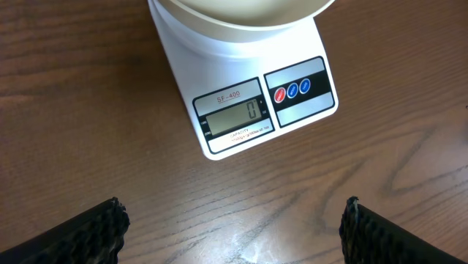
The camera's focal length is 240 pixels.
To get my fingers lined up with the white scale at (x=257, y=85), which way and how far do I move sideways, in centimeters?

Maybe 2.1 cm to the right.

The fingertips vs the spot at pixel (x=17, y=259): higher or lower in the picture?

The fingertips are higher in the picture.

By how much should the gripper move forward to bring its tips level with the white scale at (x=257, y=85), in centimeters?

Looks like 15.4 cm.

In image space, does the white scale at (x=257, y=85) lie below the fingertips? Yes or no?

No.

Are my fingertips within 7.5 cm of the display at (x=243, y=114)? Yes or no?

no

